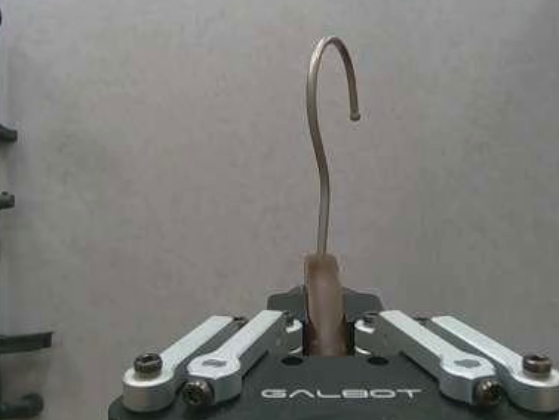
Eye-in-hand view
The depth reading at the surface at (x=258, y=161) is 1.64 m.
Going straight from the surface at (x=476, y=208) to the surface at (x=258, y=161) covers 0.64 m.
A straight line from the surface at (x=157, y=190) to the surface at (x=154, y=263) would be 0.20 m long.
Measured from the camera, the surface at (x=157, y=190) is 1.62 m away.
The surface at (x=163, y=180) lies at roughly 1.63 m from the camera.
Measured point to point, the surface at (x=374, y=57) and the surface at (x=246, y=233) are 0.64 m apart.
